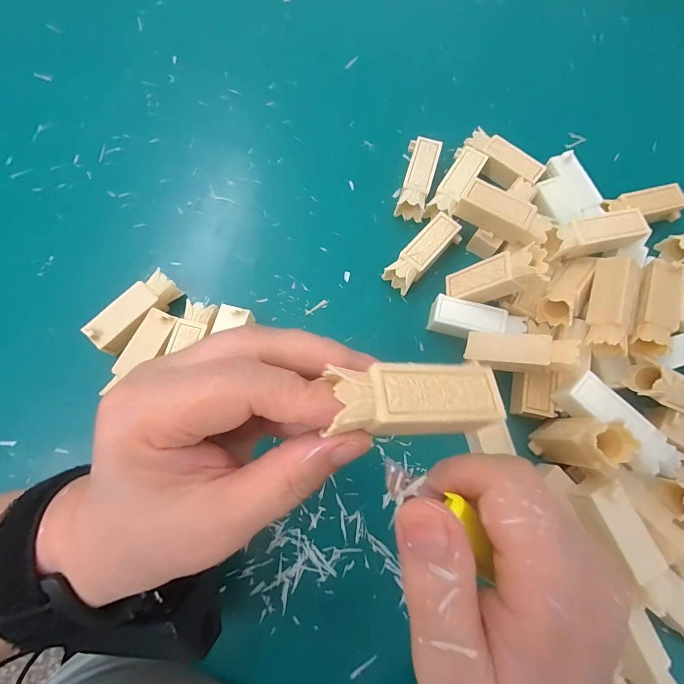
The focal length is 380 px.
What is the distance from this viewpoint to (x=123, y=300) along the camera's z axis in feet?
0.798

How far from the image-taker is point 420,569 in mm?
109

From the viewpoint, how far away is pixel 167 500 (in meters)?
0.116

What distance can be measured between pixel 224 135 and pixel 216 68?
75mm

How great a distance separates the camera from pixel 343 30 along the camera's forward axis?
0.342 metres

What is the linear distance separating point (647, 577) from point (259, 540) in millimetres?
204

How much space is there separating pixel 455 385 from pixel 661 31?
1.475 ft

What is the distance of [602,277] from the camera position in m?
0.241

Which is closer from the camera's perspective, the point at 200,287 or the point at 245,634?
the point at 245,634

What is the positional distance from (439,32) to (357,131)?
5.21 inches

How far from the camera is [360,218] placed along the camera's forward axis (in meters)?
0.289

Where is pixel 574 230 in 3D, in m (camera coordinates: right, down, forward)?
(0.151, -0.072, 0.247)

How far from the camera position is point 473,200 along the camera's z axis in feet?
0.826

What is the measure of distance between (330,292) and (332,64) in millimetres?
215

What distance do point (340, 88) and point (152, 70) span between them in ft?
0.525

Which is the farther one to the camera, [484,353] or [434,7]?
[434,7]

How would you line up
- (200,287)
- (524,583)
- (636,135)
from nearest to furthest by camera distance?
(524,583), (200,287), (636,135)

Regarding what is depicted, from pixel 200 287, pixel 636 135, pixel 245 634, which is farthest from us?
pixel 636 135

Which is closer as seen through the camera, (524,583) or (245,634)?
(524,583)

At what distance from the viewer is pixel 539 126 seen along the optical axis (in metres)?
0.319

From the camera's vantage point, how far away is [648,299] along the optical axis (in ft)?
0.762

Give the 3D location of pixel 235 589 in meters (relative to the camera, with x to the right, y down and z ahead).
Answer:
(-0.061, 0.143, 0.218)

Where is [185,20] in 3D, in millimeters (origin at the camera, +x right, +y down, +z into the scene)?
(-140, -287, 339)
